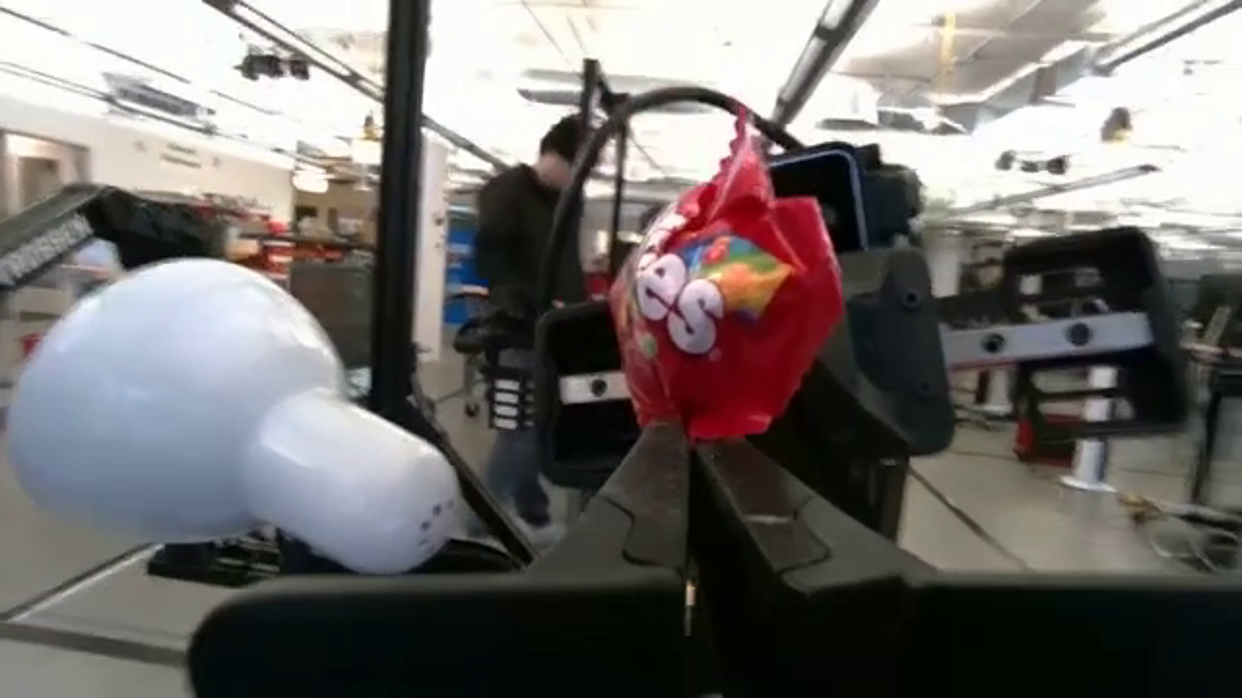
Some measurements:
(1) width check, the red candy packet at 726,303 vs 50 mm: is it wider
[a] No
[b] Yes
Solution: a
